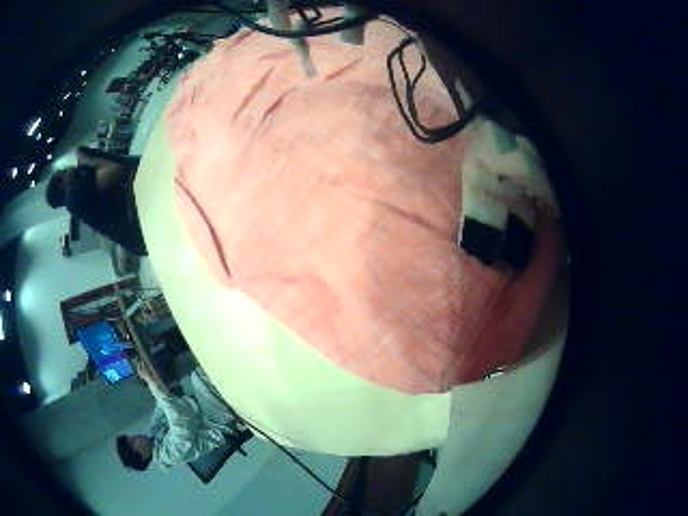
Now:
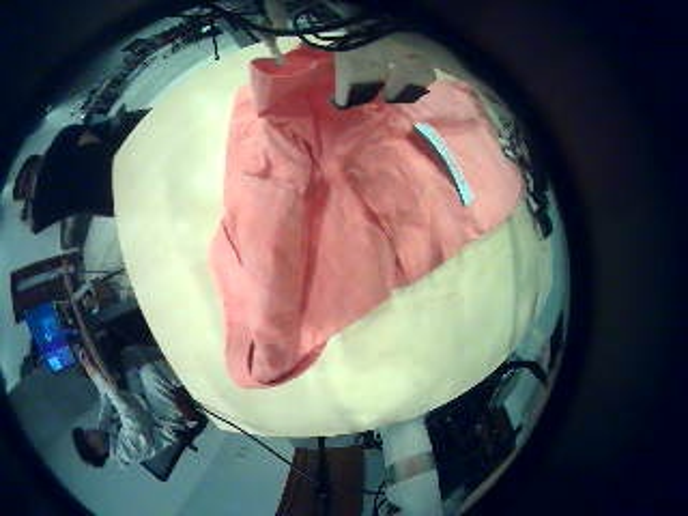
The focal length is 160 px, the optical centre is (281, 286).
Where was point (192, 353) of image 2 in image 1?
[215, 354]
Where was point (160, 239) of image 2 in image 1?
[172, 240]
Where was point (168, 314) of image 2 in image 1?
[190, 314]
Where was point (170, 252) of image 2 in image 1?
[181, 249]
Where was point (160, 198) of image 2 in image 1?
[167, 202]
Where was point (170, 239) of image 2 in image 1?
[179, 236]
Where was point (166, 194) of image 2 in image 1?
[170, 196]
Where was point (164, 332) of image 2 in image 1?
[191, 333]
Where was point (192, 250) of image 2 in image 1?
[195, 240]
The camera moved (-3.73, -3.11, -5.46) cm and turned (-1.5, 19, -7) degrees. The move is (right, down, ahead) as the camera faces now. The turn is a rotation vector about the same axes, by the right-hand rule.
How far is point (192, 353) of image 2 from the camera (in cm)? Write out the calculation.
Same point in image 1: (215, 354)
Lens distortion: too large to triangulate
Estimated depth: about 24.9 cm
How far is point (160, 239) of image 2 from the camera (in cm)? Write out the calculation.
Same point in image 1: (172, 240)
Lens distortion: too large to triangulate
Estimated depth: about 20.6 cm
